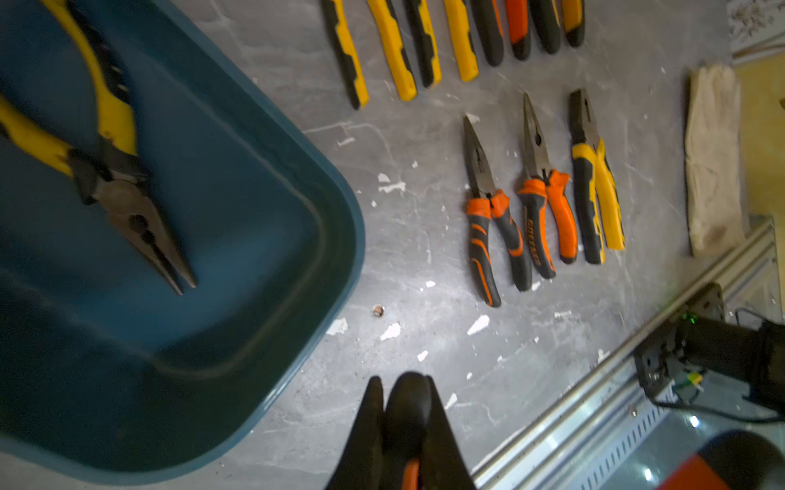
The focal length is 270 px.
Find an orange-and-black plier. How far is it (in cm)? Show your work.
Pixel: (541, 191)
Edge pixels: (521, 188), (568, 181)
Size in pixels = √((568 − 521)² + (188 − 181)²) = 48 px
Actual size ≈ 4.8 cm
Distance from the camera = focal length × actual size / size in pixels = 270 × 4.8 / 48 = 27.0 cm
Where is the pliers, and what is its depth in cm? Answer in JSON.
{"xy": [110, 179], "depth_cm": 15.3}
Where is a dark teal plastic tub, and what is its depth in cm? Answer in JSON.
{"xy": [143, 375], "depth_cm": 16.4}
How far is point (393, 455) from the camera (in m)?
0.069
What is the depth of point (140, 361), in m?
0.166
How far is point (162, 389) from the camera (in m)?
0.165
